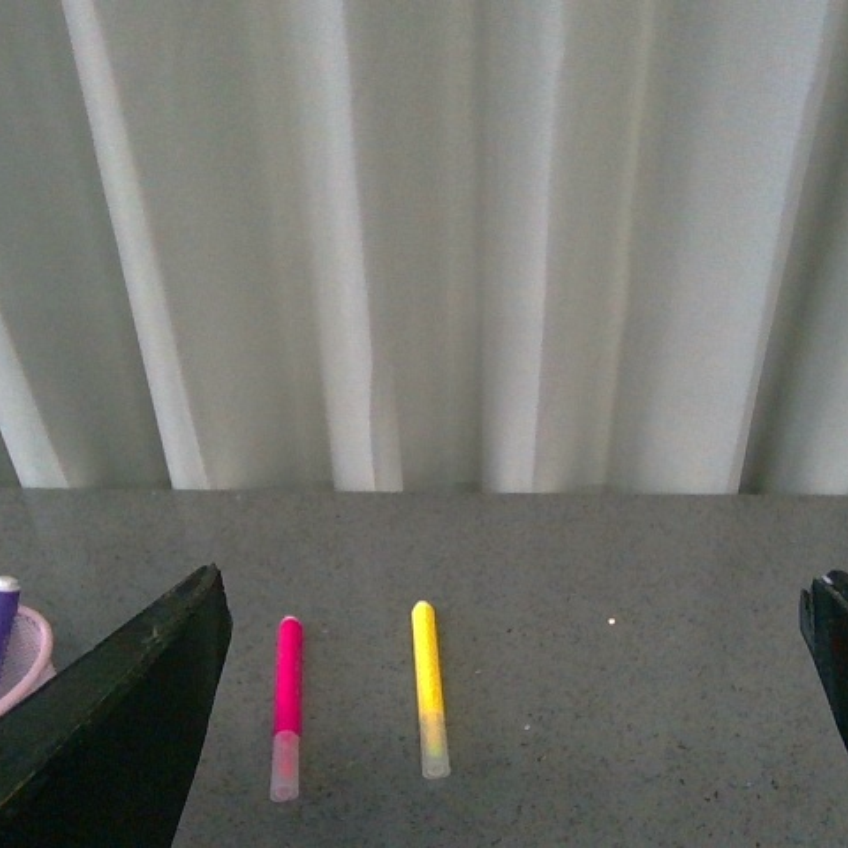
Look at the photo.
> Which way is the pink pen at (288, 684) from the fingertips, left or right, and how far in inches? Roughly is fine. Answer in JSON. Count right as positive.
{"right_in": -4}
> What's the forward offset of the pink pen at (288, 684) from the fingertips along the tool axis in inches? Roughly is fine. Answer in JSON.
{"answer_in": 9}
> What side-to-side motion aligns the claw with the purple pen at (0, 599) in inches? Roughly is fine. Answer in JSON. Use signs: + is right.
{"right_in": -9}
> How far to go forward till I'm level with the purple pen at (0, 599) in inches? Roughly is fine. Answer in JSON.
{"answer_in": 7}
